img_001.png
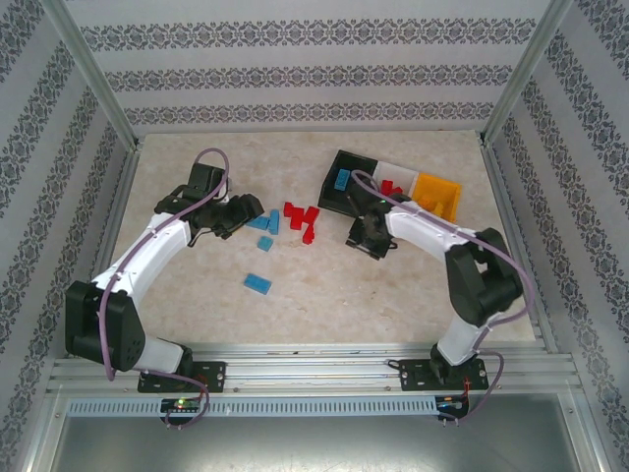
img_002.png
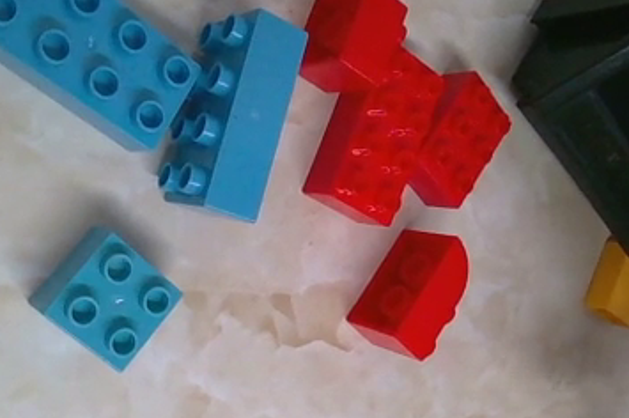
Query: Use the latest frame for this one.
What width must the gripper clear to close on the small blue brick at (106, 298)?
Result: Approx. 0.035 metres
